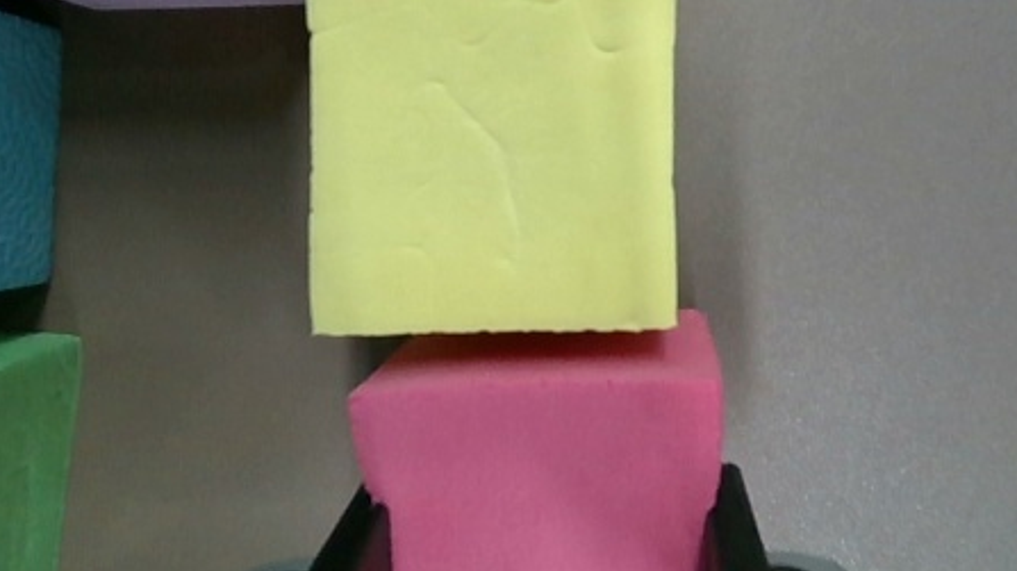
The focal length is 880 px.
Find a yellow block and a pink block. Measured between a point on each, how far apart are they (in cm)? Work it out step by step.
Yellow block: at (494, 71), depth: about 14.0 cm
Pink block: at (544, 465), depth: about 13.5 cm
Offset across the image: about 6.2 cm
Depth offset = 14.0 - 13.5 = 0.5 cm
Straight-line distance = sqrt(offset across the image^2 + depth offset^2) = sqrt(6.2^2 + 0.5^2) = 6.2 cm
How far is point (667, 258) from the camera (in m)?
0.139
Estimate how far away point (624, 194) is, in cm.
13.9
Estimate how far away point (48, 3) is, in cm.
19.8
